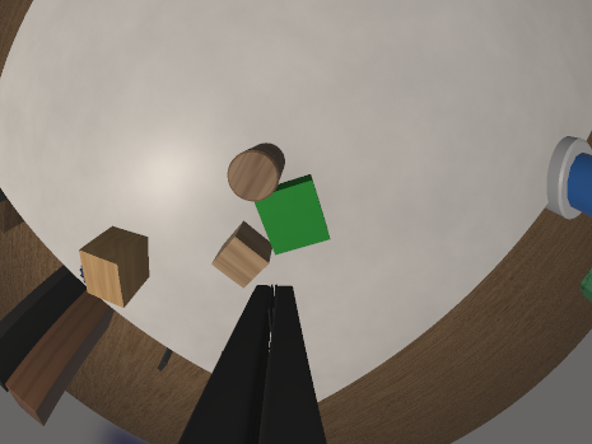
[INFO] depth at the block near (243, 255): 6.7 in
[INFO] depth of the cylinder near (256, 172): 4.9 in
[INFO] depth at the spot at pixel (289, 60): 5.9 in
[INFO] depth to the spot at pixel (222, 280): 8.4 in
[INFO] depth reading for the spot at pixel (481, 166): 6.8 in
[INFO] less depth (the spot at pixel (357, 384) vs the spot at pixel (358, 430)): the spot at pixel (357, 384)
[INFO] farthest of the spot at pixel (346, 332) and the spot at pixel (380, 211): the spot at pixel (346, 332)
